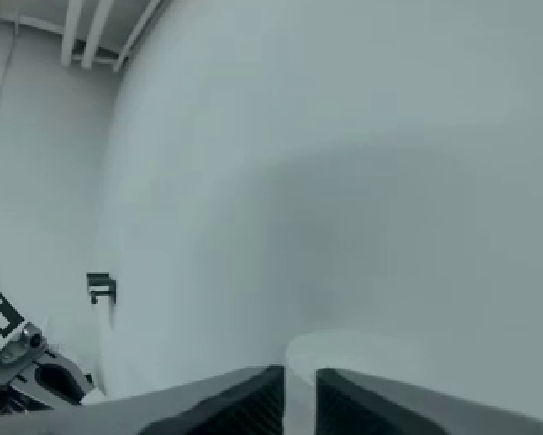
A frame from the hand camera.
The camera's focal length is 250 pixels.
From where the picture was taken, the small wall hook located at [100, 289] is about 920 millimeters away.
The vector from the point at [461, 319] to the point at [382, 173] has a length of 146 millimeters.
Between the point at [461, 319] and the roll located at [340, 356], the more distant from the lens is the roll located at [340, 356].
From the camera's viewpoint, the closer of the point at [343, 190] and the point at [79, 350] is the point at [343, 190].
Of the point at [142, 74] and the point at [382, 173], the one sitting further away is the point at [142, 74].
